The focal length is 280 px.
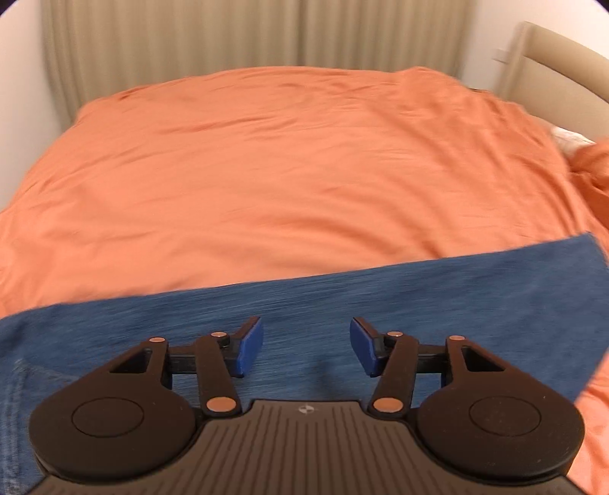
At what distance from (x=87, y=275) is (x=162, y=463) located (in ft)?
1.092

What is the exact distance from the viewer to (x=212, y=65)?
1178 mm

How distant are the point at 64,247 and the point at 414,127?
66.9 cm

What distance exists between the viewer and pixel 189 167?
0.426 metres

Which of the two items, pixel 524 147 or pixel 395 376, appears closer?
pixel 395 376

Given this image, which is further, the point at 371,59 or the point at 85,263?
the point at 371,59

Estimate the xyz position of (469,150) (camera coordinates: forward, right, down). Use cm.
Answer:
(51.0, 34.6, -22.8)

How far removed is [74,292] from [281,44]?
4.946 feet

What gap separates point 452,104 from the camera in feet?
2.104

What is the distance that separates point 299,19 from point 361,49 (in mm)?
420

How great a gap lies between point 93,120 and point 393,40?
5.427ft

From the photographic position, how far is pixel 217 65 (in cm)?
118.6

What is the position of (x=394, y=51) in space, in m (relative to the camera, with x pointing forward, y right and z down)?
(1.387, 0.544, -1.285)

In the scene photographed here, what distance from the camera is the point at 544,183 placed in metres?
0.471

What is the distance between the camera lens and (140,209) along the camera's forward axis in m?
0.348

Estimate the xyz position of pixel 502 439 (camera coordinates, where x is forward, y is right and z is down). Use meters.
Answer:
(0.042, 0.042, 0.039)

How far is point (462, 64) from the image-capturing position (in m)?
1.480

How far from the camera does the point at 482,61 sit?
1.311 metres

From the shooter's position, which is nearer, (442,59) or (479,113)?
(479,113)

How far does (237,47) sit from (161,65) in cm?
40.2

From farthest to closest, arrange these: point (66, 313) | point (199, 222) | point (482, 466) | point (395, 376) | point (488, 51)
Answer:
point (488, 51)
point (199, 222)
point (66, 313)
point (395, 376)
point (482, 466)

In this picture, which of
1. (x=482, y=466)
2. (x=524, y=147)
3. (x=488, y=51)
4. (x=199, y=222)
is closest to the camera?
(x=482, y=466)

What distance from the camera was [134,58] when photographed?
985 millimetres
